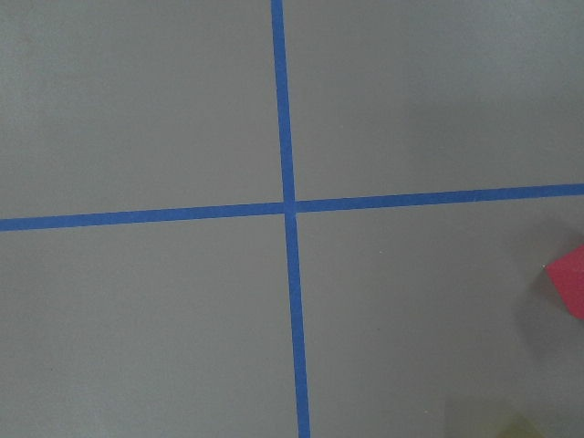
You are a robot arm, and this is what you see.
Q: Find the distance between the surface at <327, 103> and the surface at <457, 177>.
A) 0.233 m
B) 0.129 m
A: B
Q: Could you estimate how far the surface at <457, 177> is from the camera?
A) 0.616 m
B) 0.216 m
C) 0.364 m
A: C
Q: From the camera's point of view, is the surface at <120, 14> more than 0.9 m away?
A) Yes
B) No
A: B
